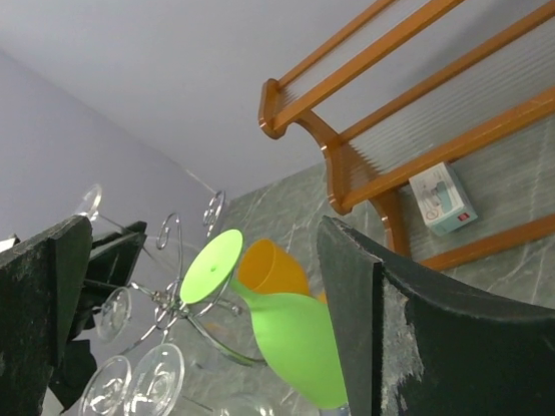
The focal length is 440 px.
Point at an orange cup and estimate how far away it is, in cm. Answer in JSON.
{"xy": [269, 275], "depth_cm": 61.2}
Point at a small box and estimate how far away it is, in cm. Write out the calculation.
Pixel: (447, 210)
Endpoints: (420, 210), (462, 189)
Size in the image = sqrt((462 - 420)^2 + (210 - 189)^2) = 47 px
Actual size: about 6.0 cm
Distance = focal length * actual size / size in the image = 440 * 6.0 / 47 = 56.2 cm
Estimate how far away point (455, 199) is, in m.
0.569
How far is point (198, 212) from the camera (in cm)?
115.3
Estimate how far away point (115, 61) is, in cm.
89.9
